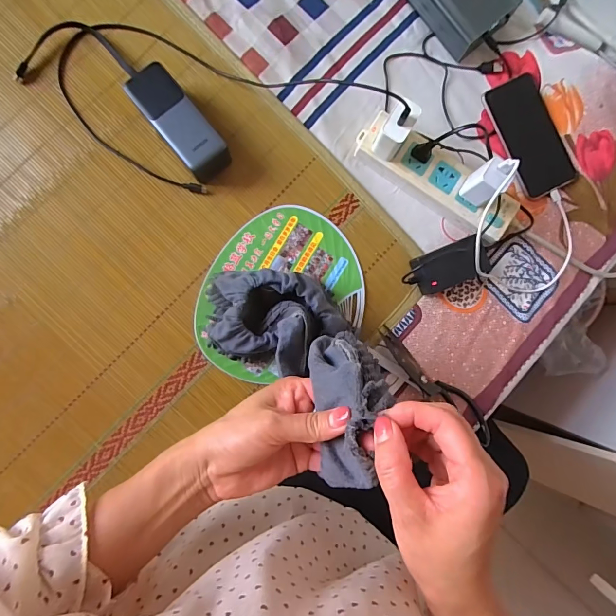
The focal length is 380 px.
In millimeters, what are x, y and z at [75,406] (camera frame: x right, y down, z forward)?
(-284, 120, 463)

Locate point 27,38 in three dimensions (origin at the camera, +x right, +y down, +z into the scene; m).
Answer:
(-0.344, -0.332, 0.467)

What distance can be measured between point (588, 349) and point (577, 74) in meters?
0.56

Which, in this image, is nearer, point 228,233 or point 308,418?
point 308,418

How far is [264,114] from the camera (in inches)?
19.28

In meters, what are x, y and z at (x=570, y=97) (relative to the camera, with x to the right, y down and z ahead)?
(0.354, -0.285, 0.513)

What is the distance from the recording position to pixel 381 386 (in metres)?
0.26

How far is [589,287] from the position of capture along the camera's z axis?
0.55 metres

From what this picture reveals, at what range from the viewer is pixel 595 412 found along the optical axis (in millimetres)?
753

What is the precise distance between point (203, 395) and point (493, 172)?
0.44 metres

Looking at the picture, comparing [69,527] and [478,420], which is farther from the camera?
[478,420]

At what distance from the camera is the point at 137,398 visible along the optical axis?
0.47 metres

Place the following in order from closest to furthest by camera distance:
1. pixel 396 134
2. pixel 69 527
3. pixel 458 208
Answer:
pixel 69 527 < pixel 396 134 < pixel 458 208

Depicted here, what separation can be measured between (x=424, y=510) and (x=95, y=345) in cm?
41.5

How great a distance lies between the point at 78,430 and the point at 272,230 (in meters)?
0.35

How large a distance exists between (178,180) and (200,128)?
7.5cm

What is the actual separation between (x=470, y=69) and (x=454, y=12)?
7.1 centimetres

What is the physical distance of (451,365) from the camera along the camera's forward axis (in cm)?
50.9

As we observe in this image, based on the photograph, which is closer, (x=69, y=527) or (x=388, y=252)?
(x=69, y=527)

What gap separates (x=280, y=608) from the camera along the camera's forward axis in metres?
0.19

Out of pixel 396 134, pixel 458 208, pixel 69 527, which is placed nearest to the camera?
pixel 69 527

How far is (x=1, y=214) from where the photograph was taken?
1.493 ft

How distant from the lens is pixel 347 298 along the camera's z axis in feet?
1.63
